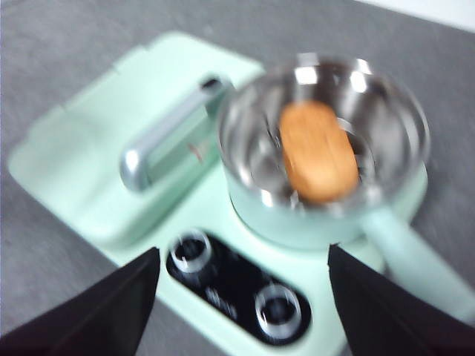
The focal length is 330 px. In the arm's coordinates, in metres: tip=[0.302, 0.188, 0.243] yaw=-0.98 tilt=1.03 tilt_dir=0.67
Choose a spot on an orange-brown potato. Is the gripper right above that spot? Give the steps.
Orange-brown potato: at (319, 155)
Spot straight below the gripper: (270, 348)
Error right in the picture ≈ 0.046 m
Error up in the picture ≈ 0.109 m
Picture right, in the arm's axes = (cos(yaw), sin(yaw)) = (cos(-0.98), sin(-0.98)) = (0.557, -0.830)
Picture up, in the arm's axes = (-sin(yaw), cos(yaw)) = (0.830, 0.557)
Move = error right × picture right + error up × picture up = 0.046 × (0.557, -0.830) + 0.109 × (0.830, 0.557) = (0.116, 0.023) m
Goal = tip + move = (0.302, 0.188) + (0.116, 0.023) = (0.418, 0.211) m
Length of the move = √(0.116² + 0.023²) = 0.118 m
Lined up (within 0.02 m)? 0.118 ≥ 0.02, so no
